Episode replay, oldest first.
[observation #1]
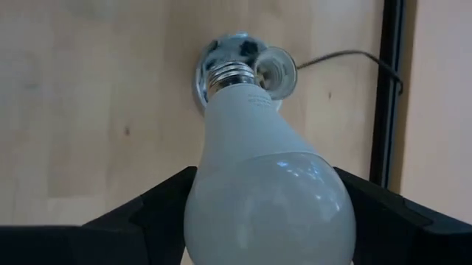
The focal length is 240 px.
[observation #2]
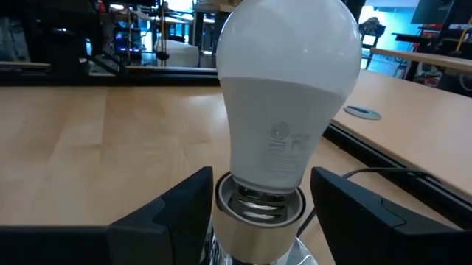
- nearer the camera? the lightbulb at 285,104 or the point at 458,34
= lightbulb at 285,104
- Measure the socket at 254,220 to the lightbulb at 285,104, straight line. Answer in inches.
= 1.9
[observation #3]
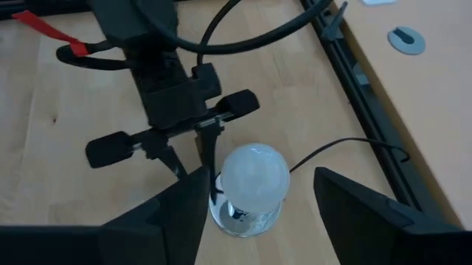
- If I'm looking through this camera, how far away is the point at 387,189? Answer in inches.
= 13.5
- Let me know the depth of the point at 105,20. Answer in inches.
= 6.8
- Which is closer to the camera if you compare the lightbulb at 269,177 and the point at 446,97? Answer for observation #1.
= lightbulb at 269,177
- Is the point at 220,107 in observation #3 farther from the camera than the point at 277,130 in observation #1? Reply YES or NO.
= YES
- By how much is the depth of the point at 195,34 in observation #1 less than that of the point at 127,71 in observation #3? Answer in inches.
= 6.9
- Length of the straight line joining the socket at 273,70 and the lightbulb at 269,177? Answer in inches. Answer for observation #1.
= 5.5
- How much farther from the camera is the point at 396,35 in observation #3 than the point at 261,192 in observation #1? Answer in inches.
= 15.9
